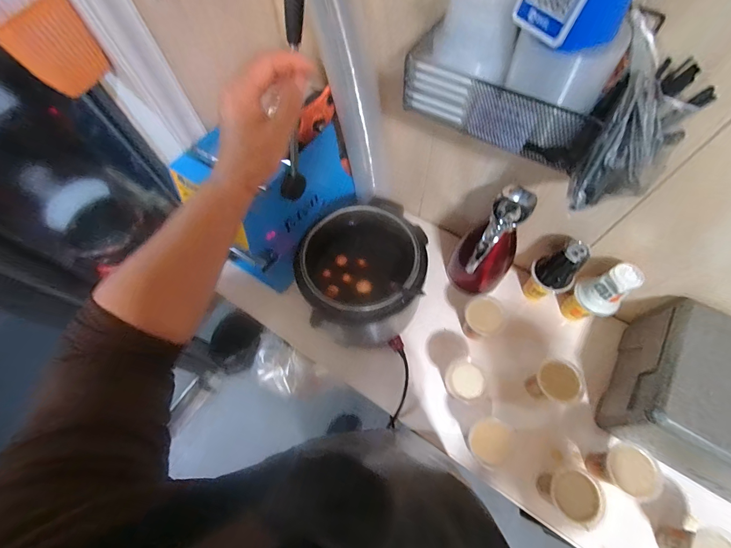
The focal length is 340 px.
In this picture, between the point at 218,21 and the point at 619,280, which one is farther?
the point at 619,280

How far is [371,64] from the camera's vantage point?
0.638m

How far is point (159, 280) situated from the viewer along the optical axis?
308mm

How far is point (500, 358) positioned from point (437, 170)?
50.3 centimetres

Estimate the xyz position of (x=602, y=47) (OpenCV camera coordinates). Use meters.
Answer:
(0.273, -0.260, 0.385)

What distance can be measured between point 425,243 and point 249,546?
0.588 meters

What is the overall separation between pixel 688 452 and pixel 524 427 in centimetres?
27.3

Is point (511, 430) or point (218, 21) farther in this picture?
point (511, 430)

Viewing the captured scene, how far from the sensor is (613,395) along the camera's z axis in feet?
2.362

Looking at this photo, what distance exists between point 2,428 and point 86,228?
2.636ft

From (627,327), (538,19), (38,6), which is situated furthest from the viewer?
(627,327)

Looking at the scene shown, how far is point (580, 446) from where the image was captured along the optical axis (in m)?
0.728

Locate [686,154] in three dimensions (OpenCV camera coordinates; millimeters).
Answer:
(468, -174, 488)

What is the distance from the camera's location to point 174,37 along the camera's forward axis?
54.1cm

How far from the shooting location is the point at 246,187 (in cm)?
31.7

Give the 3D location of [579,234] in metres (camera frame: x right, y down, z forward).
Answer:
(0.461, -0.086, 0.722)

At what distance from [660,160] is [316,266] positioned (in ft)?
1.971

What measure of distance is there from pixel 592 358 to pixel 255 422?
138.3cm

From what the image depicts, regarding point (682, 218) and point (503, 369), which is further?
point (503, 369)

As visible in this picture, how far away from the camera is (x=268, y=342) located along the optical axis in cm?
99.0

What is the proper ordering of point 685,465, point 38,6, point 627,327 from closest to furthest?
point 38,6 < point 685,465 < point 627,327

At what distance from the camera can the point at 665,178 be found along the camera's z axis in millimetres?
536

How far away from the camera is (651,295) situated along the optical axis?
28.94 inches
